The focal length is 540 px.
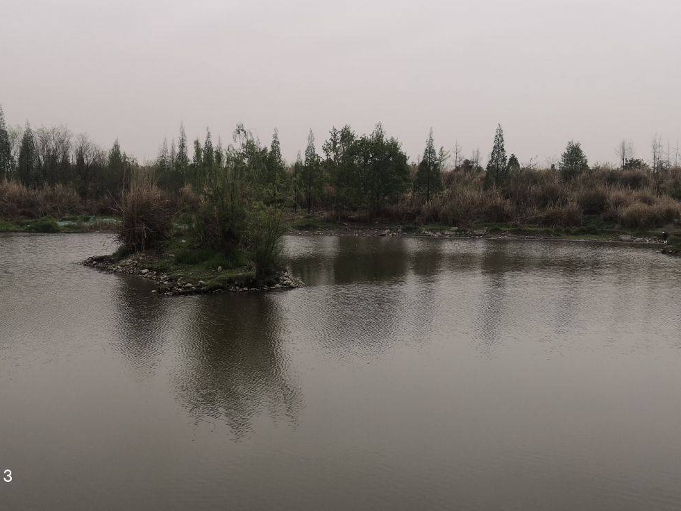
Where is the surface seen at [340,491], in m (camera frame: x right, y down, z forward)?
(0.00, 1.71, 3.94)

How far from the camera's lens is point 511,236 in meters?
31.5

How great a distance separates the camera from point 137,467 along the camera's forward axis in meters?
4.17

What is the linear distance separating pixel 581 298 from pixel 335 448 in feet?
29.5

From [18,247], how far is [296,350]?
18.5m

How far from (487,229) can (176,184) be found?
84.3 ft

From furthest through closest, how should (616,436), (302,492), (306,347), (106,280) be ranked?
1. (106,280)
2. (306,347)
3. (616,436)
4. (302,492)

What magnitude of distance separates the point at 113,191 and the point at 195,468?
44.7m

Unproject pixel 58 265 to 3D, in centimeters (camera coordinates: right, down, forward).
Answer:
(-838, 30, 1581)

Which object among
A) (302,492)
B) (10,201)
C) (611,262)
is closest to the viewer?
(302,492)

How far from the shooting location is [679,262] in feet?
62.5

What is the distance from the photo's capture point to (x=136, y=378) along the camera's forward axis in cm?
613

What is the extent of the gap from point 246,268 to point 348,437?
8.35m

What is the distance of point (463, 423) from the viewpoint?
5.15 m

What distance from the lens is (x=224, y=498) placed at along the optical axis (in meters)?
3.81

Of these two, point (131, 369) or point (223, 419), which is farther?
point (131, 369)

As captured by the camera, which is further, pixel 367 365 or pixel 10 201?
pixel 10 201

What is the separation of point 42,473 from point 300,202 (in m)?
38.3

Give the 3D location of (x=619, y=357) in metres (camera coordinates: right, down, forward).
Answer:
(3.78, 1.38, 7.53)

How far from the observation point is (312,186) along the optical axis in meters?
39.1

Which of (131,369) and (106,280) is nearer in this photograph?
(131,369)

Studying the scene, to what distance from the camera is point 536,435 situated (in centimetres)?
495

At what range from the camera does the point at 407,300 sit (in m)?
11.3
